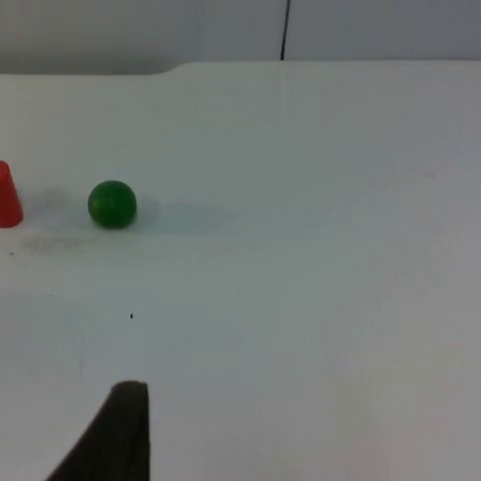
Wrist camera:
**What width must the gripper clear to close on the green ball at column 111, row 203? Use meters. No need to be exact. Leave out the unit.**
0.04

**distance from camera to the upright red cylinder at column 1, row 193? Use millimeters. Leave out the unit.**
541

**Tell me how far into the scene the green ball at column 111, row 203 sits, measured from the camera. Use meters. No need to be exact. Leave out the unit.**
0.54

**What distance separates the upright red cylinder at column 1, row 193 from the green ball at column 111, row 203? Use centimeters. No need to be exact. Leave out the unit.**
10

